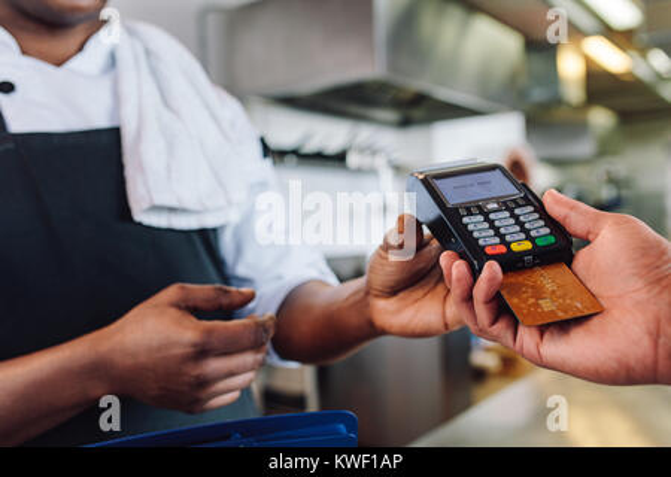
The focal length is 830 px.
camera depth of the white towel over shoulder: 80.0cm.
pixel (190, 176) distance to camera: 79.2cm.
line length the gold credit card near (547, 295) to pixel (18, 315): 42.7cm.
